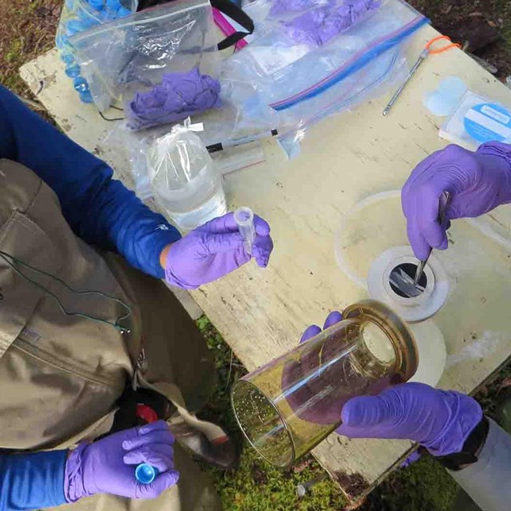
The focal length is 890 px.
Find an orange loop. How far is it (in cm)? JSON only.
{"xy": [442, 47], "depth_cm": 125.3}
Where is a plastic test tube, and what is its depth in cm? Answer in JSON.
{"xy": [246, 227], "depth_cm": 99.2}
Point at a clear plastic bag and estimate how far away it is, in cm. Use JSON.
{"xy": [184, 179], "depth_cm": 114.2}
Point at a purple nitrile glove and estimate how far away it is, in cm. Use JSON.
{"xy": [413, 417], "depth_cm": 98.4}
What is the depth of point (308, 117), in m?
1.233
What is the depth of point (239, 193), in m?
1.200
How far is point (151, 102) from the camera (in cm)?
121.8
